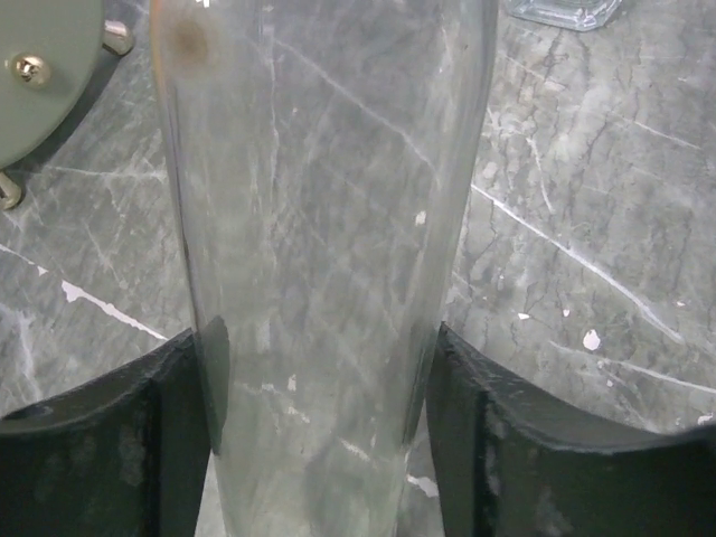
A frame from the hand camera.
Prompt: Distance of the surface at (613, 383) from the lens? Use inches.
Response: approx. 7.7 in

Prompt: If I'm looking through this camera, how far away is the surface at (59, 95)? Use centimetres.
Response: approx. 34.0 cm

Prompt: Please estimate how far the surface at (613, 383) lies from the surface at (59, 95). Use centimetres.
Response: approx. 38.8 cm

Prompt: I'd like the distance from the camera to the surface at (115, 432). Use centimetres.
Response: approx. 6.8 cm

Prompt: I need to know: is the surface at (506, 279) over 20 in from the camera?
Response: no

